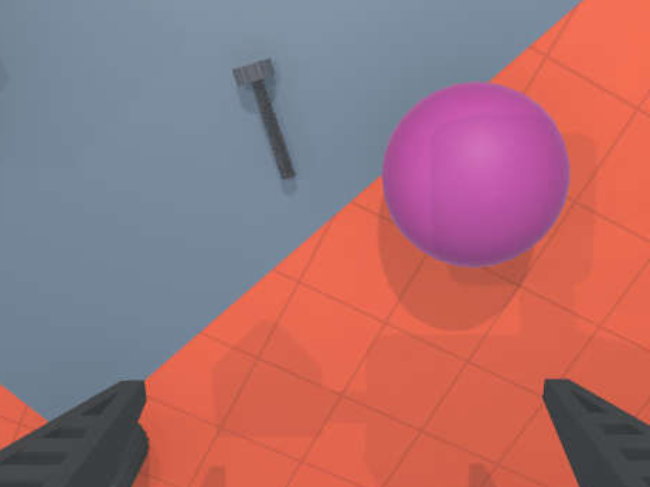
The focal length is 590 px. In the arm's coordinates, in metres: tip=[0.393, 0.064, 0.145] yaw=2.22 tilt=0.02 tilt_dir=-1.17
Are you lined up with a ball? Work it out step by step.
Ball: pixel (475, 174)
Where the gripper would land: (350, 247)
Error right in the image ≈ 0.031 m
Error up in the image ≈ 0.038 m
Image right, in the arm's axes = (cos(yaw), sin(yaw)) = (cos(2.22), sin(2.22)) = (-0.605, 0.797)
Image up, in the arm's axes = (-sin(yaw), cos(yaw)) = (-0.797, -0.605)
Move = error right × image right + error up × image up = 0.031 × (-0.605, 0.797) + 0.038 × (-0.797, -0.605) = (-0.049, 0.002) m
Goal = tip + move = (0.393, 0.064) + (-0.049, 0.002) = (0.344, 0.066) m
Length of the move = √((-0.049)² + 0.002²) = 0.049 m
Lined up (within 0.02 m)? 0.049 ≥ 0.02, so no
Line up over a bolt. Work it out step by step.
Bolt: pixel (266, 111)
Where the gripper would land: (350, 247)
Error right in the image ≈ -0.025 m
Error up in the image ≈ 0.047 m
Image right, in the arm's axes = (cos(yaw), sin(yaw)) = (cos(2.22), sin(2.22)) = (-0.605, 0.797)
Image up, in the arm's axes = (-sin(yaw), cos(yaw)) = (-0.797, -0.605)
Move = error right × image right + error up × image up = -0.025 × (-0.605, 0.797) + 0.047 × (-0.797, -0.605) = (-0.022, -0.048) m
Goal = tip + move = (0.393, 0.064) + (-0.022, -0.048) = (0.371, 0.016) m
Length of the move = √((-0.022)² + (-0.048)²) = 0.053 m
Already lined up (within 0.02 m)? 0.053 ≥ 0.02, so no
